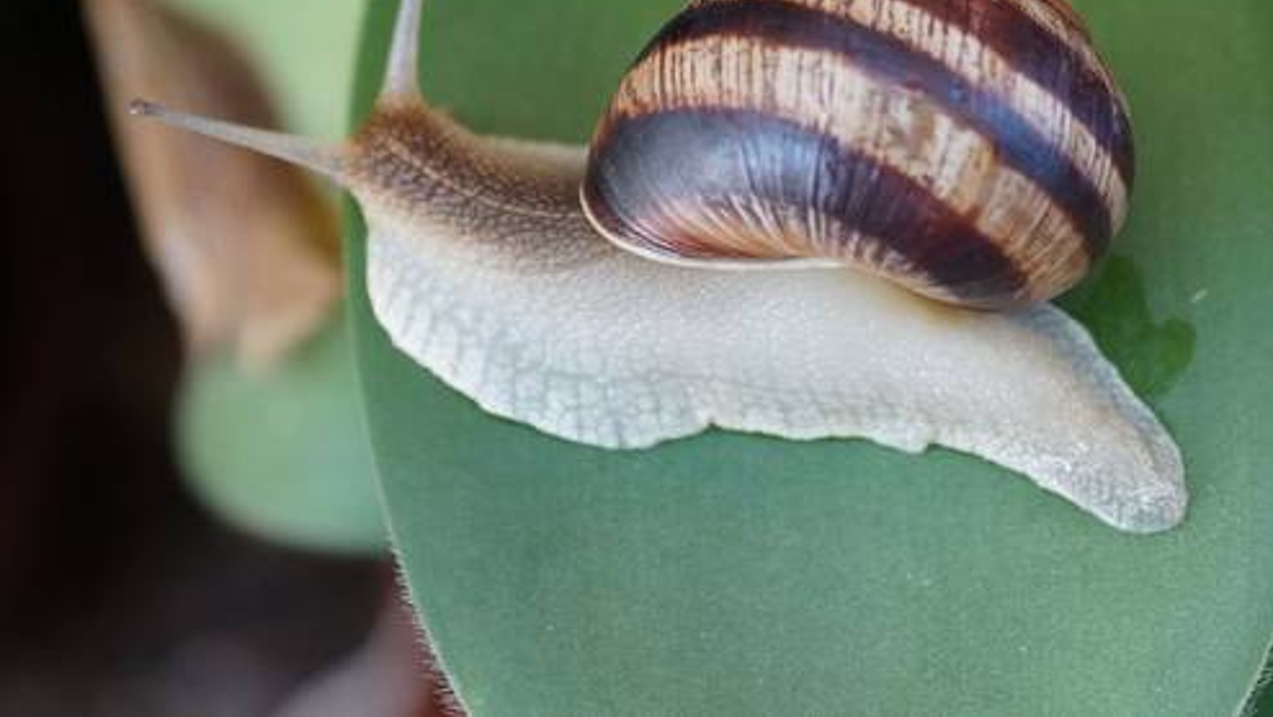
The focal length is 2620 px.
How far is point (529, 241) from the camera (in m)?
0.17
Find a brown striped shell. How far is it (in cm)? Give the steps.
Position in the image: (872, 127)
Edge pixels: (604, 117), (1129, 137)
Size in pixels = √((1129 - 604)² + (137 - 117)²) = 525 px
Physical size ≈ 3.0 cm
Depth = focal length × physical size / size in pixels = 2620 × 3.0 / 525 = 15.0 cm
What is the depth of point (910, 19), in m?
0.15
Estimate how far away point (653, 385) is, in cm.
15.7
